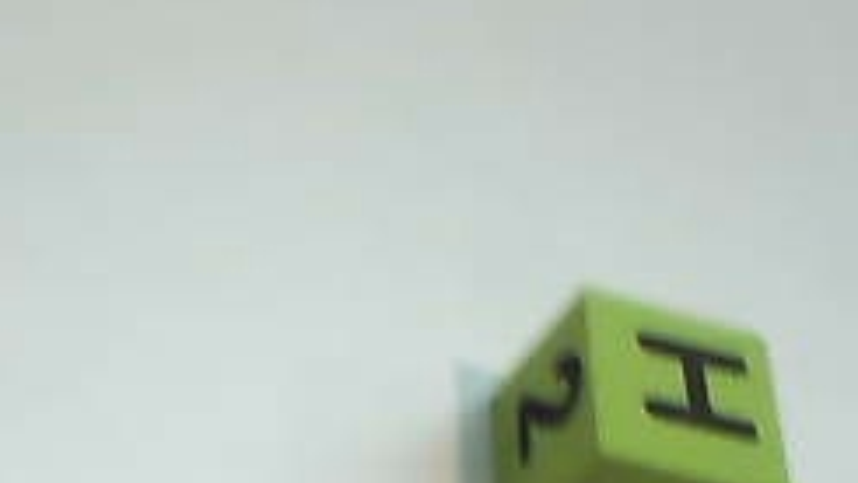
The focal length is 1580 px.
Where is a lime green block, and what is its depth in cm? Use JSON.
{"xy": [639, 439], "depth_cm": 36.6}
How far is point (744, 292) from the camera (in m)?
0.487
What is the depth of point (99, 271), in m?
0.405
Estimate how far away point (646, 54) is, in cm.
53.7
